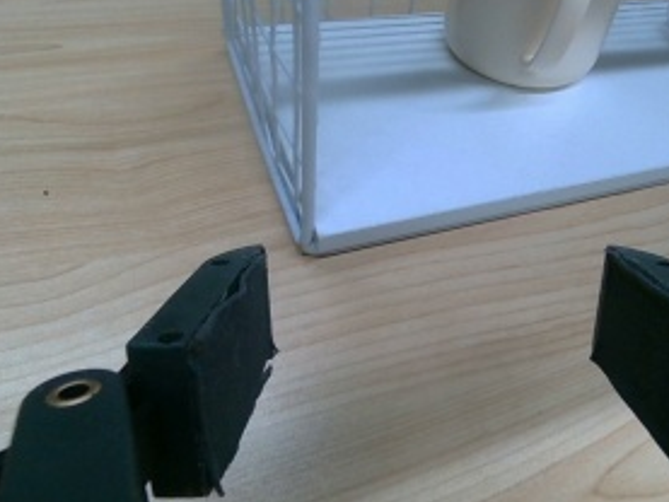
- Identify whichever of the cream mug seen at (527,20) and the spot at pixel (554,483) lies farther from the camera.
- The cream mug seen at (527,20).
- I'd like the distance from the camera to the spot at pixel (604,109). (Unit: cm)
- 25.6 cm.
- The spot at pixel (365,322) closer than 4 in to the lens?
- No.
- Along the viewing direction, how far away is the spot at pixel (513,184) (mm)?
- 218 mm.
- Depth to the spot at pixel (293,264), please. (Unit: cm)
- 20.5 cm.
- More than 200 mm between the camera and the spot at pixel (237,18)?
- Yes.
